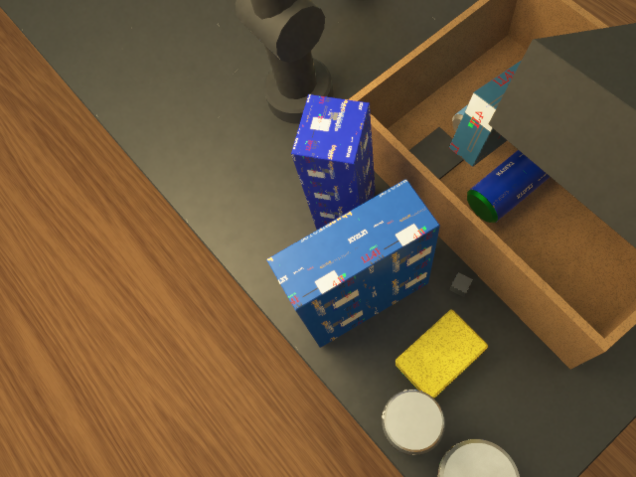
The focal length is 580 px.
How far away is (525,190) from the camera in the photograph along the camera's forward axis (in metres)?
0.721

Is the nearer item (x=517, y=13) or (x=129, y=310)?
(x=517, y=13)

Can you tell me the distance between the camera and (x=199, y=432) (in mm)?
1299

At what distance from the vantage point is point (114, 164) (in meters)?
1.581

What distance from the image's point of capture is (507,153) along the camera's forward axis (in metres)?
0.786

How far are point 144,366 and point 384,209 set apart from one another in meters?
0.990

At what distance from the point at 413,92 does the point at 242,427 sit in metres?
0.853

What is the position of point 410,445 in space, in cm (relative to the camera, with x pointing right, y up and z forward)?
(9.4, -21.0, 58.4)

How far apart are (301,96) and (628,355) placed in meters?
0.533

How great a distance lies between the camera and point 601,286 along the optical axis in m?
0.708

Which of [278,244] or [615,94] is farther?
[278,244]

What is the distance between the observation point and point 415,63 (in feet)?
2.405

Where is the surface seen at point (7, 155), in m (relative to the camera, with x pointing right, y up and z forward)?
(-0.880, 0.235, 1.635)

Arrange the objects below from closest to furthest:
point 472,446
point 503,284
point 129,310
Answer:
point 472,446 → point 503,284 → point 129,310

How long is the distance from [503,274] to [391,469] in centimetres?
72.3

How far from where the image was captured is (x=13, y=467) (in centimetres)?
132.2

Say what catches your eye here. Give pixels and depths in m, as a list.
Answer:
- block [461, 284]: 0.712 m
- can [505, 187]: 0.713 m
- jar [412, 422]: 0.592 m
- tile [436, 153]: 0.793 m

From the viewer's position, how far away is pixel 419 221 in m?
0.558
